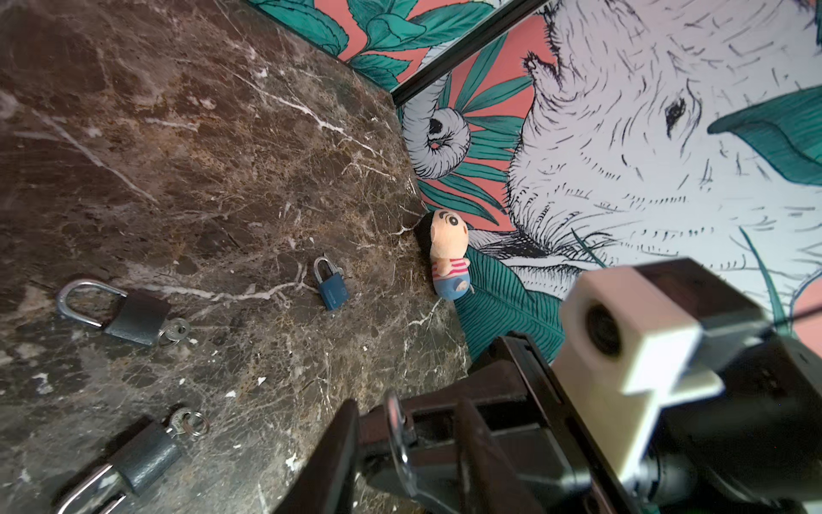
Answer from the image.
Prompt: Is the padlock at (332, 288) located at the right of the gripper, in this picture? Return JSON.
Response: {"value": false}

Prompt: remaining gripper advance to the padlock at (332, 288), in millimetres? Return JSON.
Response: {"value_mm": 246}

